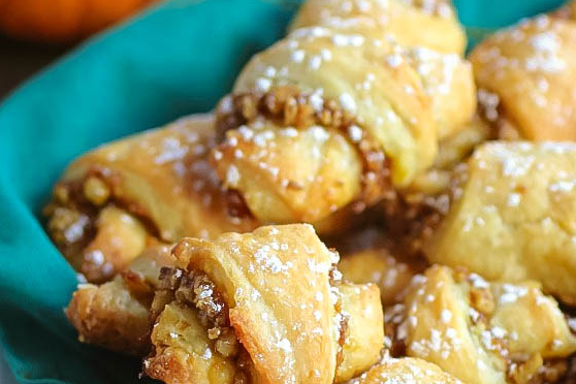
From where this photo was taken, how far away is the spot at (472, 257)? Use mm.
398 mm
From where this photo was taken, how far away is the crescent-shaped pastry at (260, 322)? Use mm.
347 mm
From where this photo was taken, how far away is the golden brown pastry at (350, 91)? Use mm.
393 mm
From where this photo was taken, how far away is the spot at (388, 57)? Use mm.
398 mm
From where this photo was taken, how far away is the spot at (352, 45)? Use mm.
400 mm
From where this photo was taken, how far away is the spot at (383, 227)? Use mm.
421 mm
